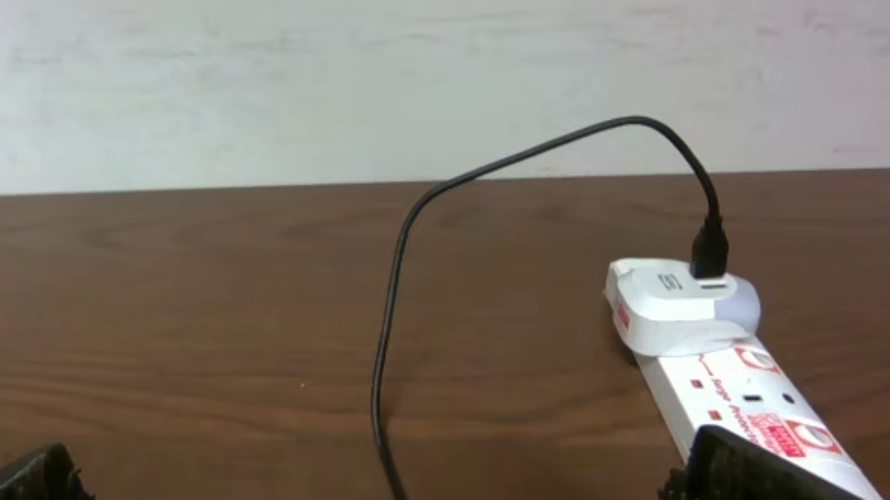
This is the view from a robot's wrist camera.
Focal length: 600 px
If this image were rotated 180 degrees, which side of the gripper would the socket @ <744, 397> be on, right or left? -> left
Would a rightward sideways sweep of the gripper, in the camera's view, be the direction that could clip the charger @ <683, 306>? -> yes
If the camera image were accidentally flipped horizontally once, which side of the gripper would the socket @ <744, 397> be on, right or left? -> left
